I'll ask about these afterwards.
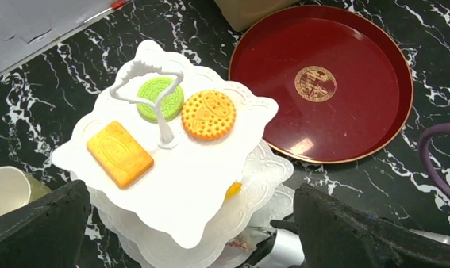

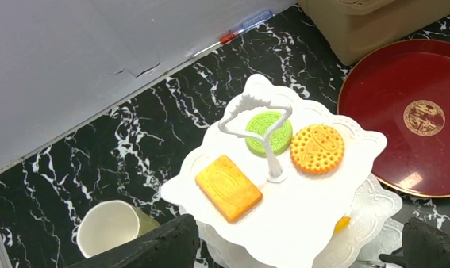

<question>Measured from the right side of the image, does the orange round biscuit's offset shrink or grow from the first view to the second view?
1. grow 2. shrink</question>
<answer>2</answer>
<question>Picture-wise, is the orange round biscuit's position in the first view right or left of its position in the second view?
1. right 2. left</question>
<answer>2</answer>
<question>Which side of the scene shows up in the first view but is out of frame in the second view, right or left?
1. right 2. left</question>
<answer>1</answer>
